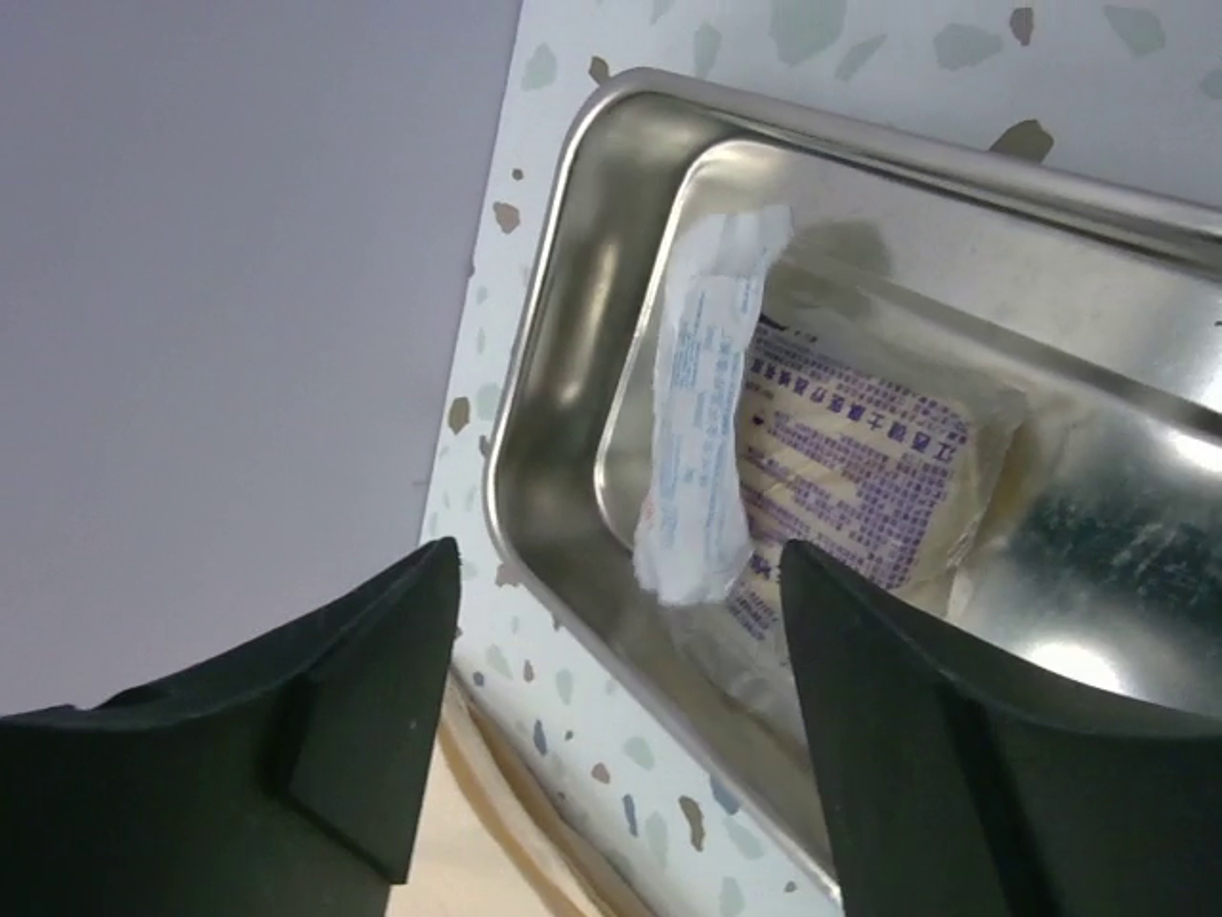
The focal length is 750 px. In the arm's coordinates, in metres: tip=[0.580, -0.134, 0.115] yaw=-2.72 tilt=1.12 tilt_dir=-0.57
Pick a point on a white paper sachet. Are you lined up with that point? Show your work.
White paper sachet: at (694, 543)
Going straight down, the gripper lands at: (861, 528)
Gap right in the image ~ -0.027 m
Gap up in the image ~ -0.003 m
Image right, in the arm's axes = (cos(yaw), sin(yaw)) = (cos(-2.72), sin(-2.72)) = (-0.912, -0.409)
Image up, in the arm's axes = (-sin(yaw), cos(yaw)) = (0.409, -0.912)
Move = gap right * image right + gap up * image up = -0.027 * (-0.912, -0.409) + (-0.003) * (0.409, -0.912) = (0.023, 0.014) m
Goal = tip + move = (0.580, -0.134) + (0.023, 0.014) = (0.603, -0.120) m
Length of the move = sqrt(0.023**2 + 0.014**2) = 0.027 m
Lined up (within 0.02 m)? 0.027 >= 0.02, so no
